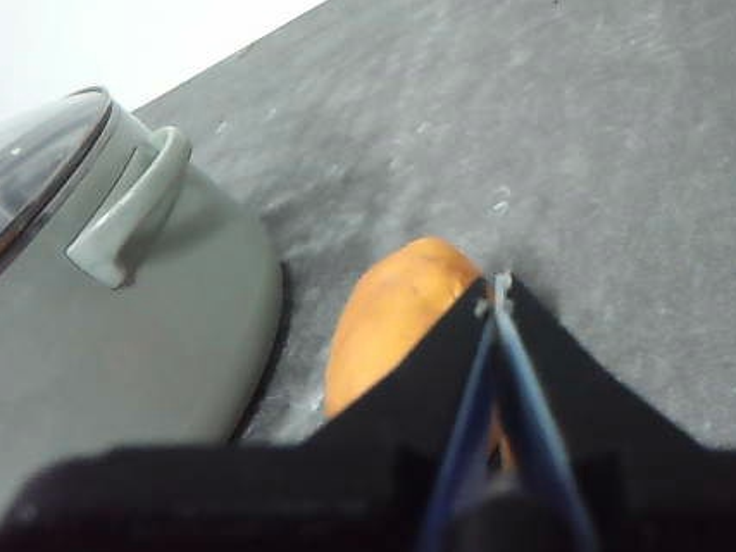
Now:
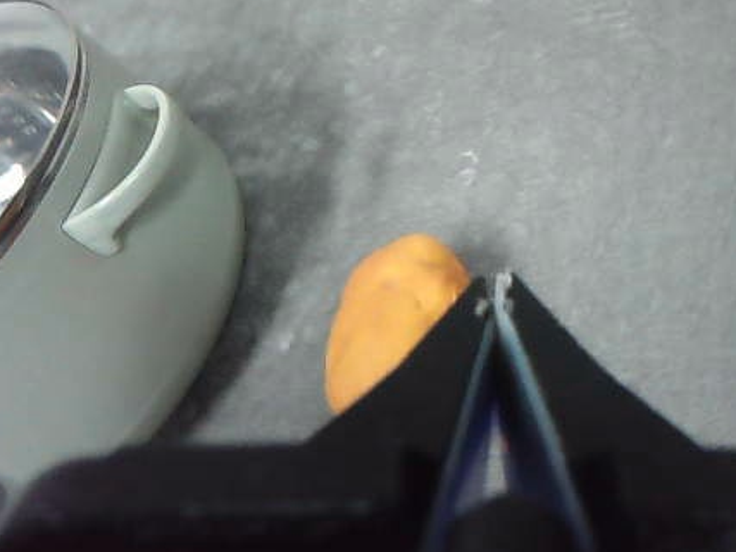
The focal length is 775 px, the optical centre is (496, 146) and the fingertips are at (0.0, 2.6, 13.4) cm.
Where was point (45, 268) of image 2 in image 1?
[44, 293]
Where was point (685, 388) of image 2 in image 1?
out of view
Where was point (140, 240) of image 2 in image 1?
[153, 276]
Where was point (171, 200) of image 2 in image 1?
[192, 246]
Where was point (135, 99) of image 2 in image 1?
[152, 142]
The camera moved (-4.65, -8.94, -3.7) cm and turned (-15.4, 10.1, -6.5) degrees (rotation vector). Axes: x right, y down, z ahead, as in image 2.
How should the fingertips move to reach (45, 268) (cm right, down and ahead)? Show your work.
In image 1: (44, 293)
Lens distortion: small
With the camera's turn undone = (44, 293) rotated by (15.4, -10.1, 6.5) degrees = (-162, 21)
Disparity in y = 21 - 268 = -247 px
Pixels from centre = 21 - 146 = -125 px
Depth = (focal length × move down - pixels from centre × move ahead) / disparity = (775 × (-8.94) - (-125) × (-3.7)) / (-247) = (-6928.5 - 462.5) / (-247) = -7391 / (-247) = 29.9 cm
Right of the camera ≈ -17.2 cm
Down from the camera ≈ 4.7 cm
From the fingertips = (right, down, depth) - fingertips = (-17.2, 4.7, 29.9) - (0.0, 2.6, 13.4) = (-17.2, 2.1, 16.5) cm
Between the fingers? no
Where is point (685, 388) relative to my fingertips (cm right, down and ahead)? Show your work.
In image 1: out of view, so can't triangulate
Depth ≈ 30.0 cm
Right of the camera = (x - centre x) × depth / focal length = (685 - 496) × 30.0 / 775 = 7.3 cm
Down from the camera = (y - centre y) × depth / focal length = (388 - 146) × 30.0 / 775 = 9.4 cm
From the fingertips = (right, down, depth) - fingertips = (7.3, 9.4, 30.0) - (0.0, 2.6, 13.4) = (7.3, 6.8, 16.6) cm
Between the fingers? no
